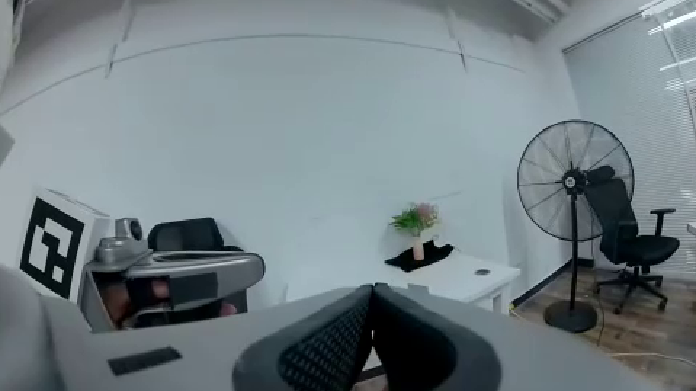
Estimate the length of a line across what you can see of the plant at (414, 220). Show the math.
Real size: about 22.1 cm
Edge pixels: (400, 230), (434, 206)
Size in pixels = sqrt((434 - 400)^2 + (230 - 206)^2) = 42 px
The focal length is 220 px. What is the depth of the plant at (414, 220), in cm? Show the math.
Depth = focal length * real size / size in pixels = 220 * 22.1 / 42 = 115.8 cm
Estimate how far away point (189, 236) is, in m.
0.788
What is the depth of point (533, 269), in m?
1.631
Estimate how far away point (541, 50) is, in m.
1.971
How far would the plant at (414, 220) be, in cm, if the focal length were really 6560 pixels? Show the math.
Depth = focal length * real size / size in pixels = 6560 * 22.1 / 42 = 3451.8 cm
